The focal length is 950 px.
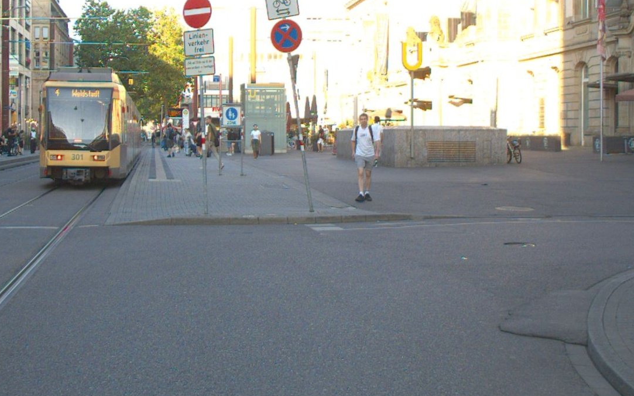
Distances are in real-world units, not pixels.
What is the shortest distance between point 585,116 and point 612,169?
24.3 m

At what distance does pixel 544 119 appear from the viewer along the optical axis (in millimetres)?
60276

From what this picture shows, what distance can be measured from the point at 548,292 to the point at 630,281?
3.01 ft

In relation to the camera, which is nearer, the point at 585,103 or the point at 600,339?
the point at 600,339

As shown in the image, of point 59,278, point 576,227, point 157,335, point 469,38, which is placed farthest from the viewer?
point 469,38

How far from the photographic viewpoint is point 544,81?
2380 inches

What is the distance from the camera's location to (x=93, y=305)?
8439 mm

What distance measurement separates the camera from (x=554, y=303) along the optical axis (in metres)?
8.69

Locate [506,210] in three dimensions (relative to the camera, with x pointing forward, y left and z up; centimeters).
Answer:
(1926, -376, -22)

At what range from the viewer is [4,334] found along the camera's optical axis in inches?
285

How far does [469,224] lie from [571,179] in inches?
527

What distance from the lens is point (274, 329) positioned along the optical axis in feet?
24.5

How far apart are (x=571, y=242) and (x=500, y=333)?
22.6ft

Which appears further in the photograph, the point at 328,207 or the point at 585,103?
the point at 585,103

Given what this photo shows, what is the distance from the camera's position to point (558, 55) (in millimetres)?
58410

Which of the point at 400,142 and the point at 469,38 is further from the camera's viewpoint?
the point at 469,38

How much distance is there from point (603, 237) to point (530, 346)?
25.8ft

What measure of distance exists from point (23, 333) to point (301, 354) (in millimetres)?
2255

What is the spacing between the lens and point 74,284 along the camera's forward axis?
381 inches

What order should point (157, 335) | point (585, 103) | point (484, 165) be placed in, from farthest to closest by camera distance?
1. point (585, 103)
2. point (484, 165)
3. point (157, 335)

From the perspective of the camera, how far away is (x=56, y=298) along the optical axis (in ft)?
28.8

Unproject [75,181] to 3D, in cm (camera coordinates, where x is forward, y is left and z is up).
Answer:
(2630, 681, 42)

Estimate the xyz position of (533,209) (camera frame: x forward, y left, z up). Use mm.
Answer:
(19798, -4400, -202)
